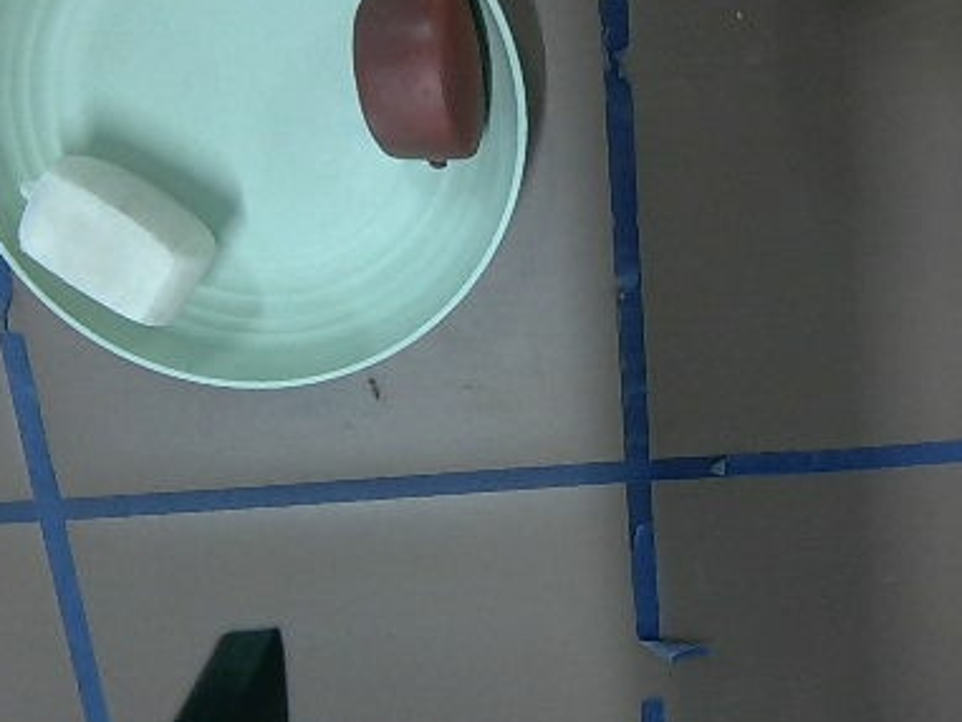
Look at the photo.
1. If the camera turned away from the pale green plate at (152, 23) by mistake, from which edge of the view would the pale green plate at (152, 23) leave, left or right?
left
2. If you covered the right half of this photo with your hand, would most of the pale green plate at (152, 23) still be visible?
yes
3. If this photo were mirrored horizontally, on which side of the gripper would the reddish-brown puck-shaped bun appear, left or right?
right
